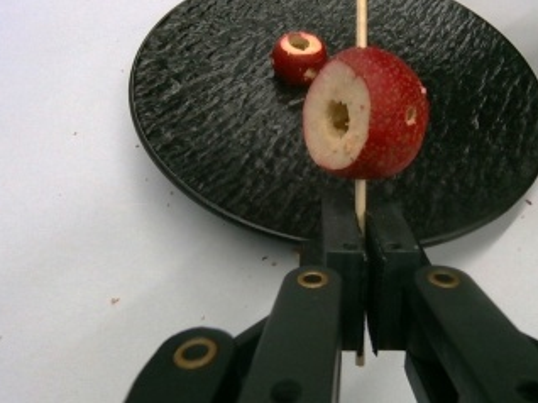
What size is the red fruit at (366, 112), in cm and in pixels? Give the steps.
True size ≈ 2.7 cm
Edges: (366, 48), (366, 178)
Size in pixels = 178 - 48 = 130 px
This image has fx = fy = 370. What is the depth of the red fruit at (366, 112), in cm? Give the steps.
Depth = focal length × true size / size in pixels = 370 × 2.7 / 130 = 7.7 cm
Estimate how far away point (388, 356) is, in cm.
12.9
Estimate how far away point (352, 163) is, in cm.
7.9
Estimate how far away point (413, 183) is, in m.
0.16
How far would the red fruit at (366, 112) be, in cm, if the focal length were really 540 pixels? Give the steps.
Depth = focal length × true size / size in pixels = 540 × 2.7 / 130 = 11.2 cm
